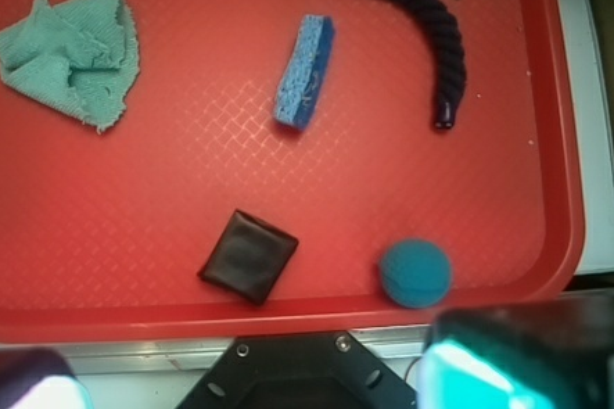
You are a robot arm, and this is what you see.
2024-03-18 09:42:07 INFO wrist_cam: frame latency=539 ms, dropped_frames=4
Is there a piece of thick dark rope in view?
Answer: Yes, there is.
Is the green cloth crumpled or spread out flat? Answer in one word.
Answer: Crumpled
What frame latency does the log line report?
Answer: The log line reports a frame latency of 539 ms.
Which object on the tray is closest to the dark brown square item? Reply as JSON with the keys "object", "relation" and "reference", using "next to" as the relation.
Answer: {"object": "teal ball", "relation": "next to", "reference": "dark brown square item"}
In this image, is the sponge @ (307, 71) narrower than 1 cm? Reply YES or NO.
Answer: NO
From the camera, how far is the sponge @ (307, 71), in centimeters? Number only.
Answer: 25.8
